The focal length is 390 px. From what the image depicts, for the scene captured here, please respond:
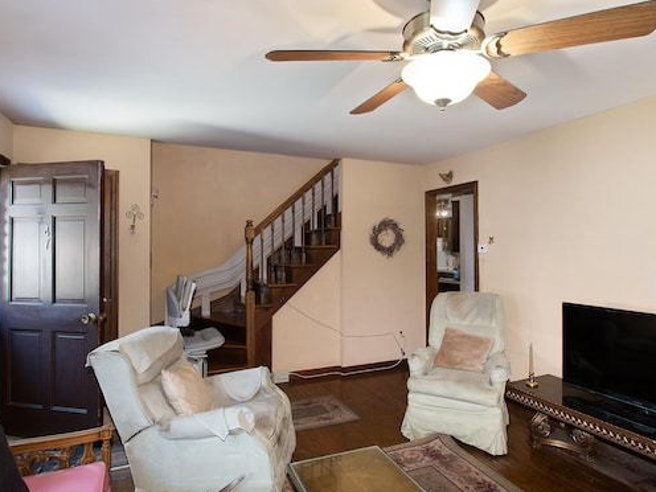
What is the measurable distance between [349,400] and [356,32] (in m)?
3.13

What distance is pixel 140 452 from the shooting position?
1938 mm

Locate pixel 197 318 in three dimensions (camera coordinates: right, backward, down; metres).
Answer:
(-1.42, -4.28, 0.79)

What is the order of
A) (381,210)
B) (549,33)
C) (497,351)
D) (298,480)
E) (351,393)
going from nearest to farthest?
(549,33)
(298,480)
(497,351)
(351,393)
(381,210)

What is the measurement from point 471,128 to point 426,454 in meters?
2.58

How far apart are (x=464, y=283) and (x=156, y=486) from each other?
456cm

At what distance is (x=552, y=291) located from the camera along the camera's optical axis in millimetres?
3306

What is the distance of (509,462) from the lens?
2.60 meters

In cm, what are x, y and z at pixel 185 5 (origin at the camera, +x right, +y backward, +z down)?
(-59, -162, -100)

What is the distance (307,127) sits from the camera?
3.31 m

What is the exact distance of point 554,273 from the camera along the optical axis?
3285mm

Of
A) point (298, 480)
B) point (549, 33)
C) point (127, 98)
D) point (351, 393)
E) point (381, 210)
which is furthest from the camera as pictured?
point (381, 210)

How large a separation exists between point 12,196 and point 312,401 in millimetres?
2973

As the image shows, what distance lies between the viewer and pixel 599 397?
2.71 m

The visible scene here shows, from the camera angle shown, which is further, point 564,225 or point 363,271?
point 363,271

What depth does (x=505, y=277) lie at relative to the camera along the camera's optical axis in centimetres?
376

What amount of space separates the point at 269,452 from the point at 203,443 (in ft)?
1.07

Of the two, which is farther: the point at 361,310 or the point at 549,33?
the point at 361,310

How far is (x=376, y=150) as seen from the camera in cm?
407

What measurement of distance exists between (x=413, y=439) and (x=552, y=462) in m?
0.91

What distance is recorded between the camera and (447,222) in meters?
6.80

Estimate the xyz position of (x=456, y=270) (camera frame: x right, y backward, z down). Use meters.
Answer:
(2.17, -6.54, 0.41)

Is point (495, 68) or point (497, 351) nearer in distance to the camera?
point (495, 68)
